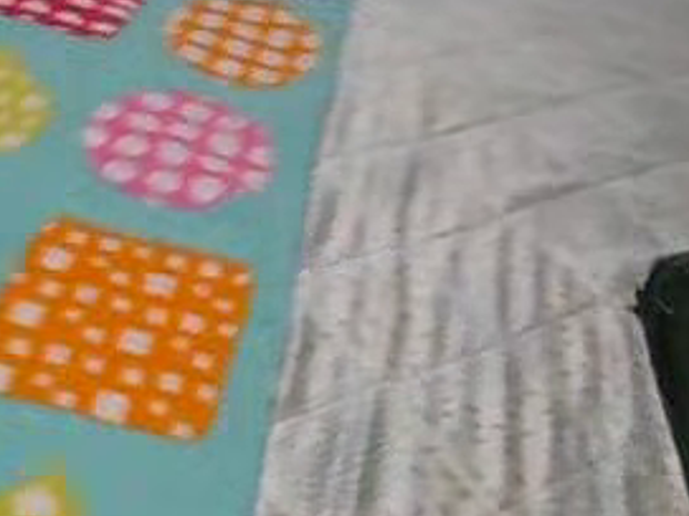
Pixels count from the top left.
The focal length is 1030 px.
Q: At what distance from the camera does pixel 601,74 appear?
A: 51.5 centimeters
B: 163.3 centimeters
C: 91.7 centimeters
D: 290.8 centimeters
A: C
Q: please estimate depth for pixel 143,188
A: 137.7 centimeters
B: 618.7 centimeters
C: 64.9 centimeters
D: 291.8 centimeters
A: C
Q: Could you figure out which of pixel 343,276 and pixel 295,16 is farther away?
A: pixel 295,16
B: pixel 343,276
A: A
